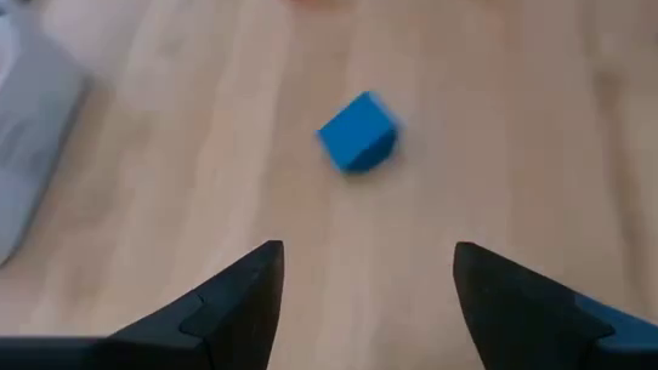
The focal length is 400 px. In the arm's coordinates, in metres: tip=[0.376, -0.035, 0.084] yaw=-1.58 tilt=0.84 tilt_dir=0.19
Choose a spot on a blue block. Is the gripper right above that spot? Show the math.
Blue block: at (358, 136)
Going straight down, the gripper lands at: (396, 320)
Gap right in the image: about -0.012 m
Gap up in the image: about 0.091 m
Image right, in the arm's axes = (cos(yaw), sin(yaw)) = (cos(-1.58), sin(-1.58)) = (-0.009, -1.000)
Image up, in the arm's axes = (-sin(yaw), cos(yaw)) = (1.000, -0.009)
Move = gap right * image right + gap up * image up = -0.012 * (-0.009, -1.000) + 0.091 * (1.000, -0.009) = (0.091, 0.011) m
Target = tip + move = (0.376, -0.035) + (0.091, 0.011) = (0.467, -0.024) m
Distance to move = sqrt(0.091^2 + 0.011^2) = 0.092 m
Lined up (within 0.02 m)? 0.092 >= 0.02, so no
